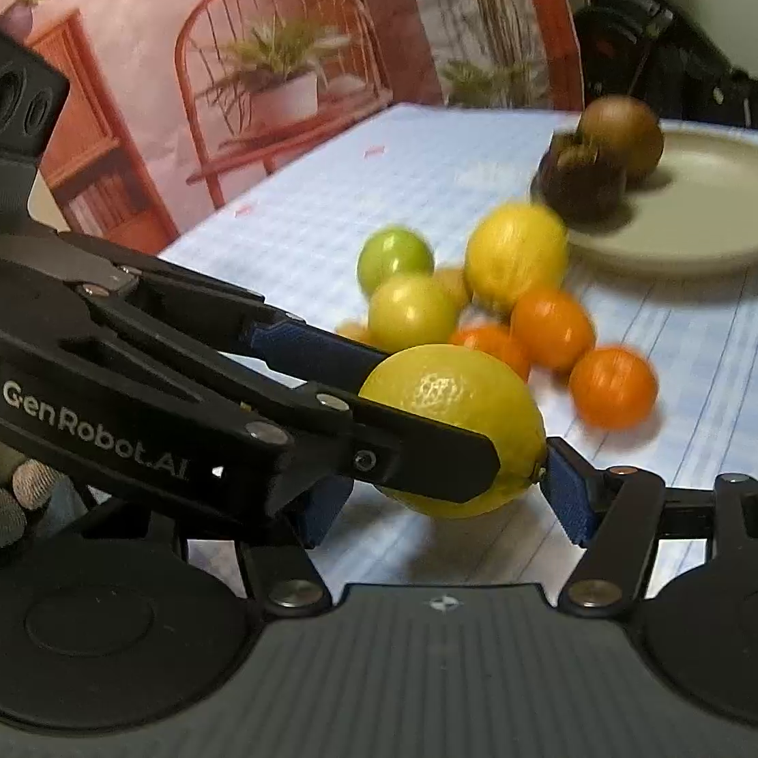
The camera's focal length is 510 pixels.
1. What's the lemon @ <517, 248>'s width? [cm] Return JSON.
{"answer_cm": 5.8}
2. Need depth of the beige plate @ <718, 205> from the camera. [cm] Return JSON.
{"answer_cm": 30.1}
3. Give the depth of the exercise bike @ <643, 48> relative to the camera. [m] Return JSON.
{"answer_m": 0.972}
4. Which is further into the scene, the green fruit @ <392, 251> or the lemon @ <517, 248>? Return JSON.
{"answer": "green fruit"}
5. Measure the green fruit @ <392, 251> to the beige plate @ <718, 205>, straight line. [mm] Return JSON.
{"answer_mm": 218}
